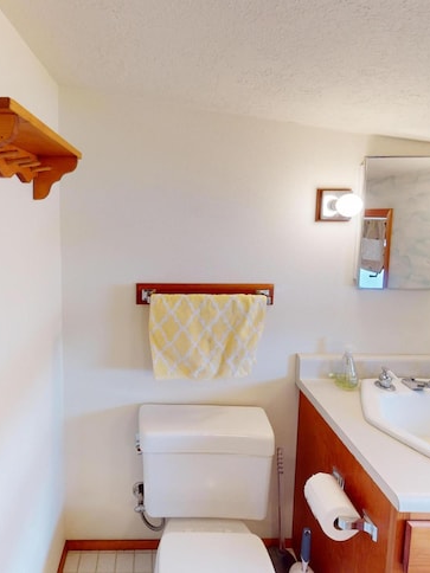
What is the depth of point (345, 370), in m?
1.838
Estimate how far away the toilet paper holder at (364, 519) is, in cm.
127.8
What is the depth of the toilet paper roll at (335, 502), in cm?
132.3
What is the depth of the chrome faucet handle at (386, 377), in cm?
179.2
